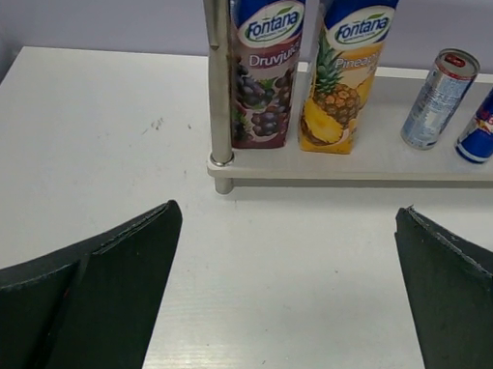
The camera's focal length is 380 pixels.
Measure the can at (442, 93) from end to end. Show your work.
Real size: about 13.7 cm
Opposite edges: (416, 147), (464, 51)
Size in the image = sqrt((464 - 416)^2 + (147 - 51)^2) = 107 px
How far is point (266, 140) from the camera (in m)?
0.48
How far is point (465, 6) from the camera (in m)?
0.66
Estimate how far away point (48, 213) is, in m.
0.47
